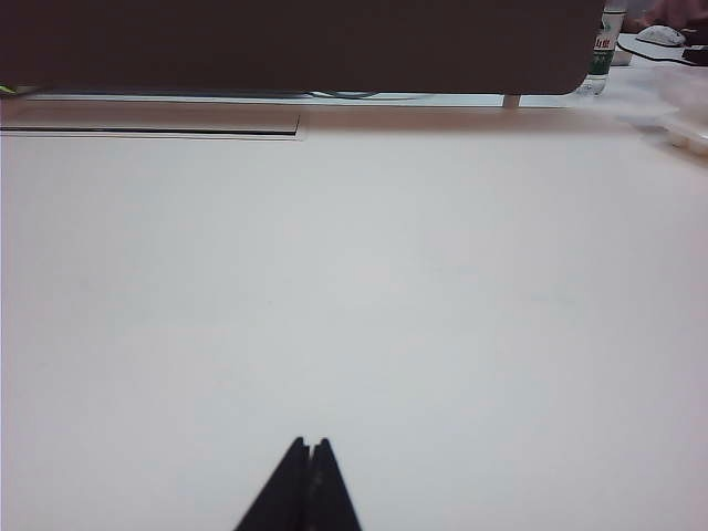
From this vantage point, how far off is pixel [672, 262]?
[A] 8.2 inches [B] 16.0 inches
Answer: [B] 16.0 inches
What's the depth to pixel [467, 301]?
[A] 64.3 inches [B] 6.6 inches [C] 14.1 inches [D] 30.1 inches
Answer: [C] 14.1 inches
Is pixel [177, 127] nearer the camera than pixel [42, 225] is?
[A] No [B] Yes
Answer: [A] No
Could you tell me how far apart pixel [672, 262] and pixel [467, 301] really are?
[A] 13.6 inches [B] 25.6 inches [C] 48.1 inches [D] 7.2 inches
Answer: [D] 7.2 inches
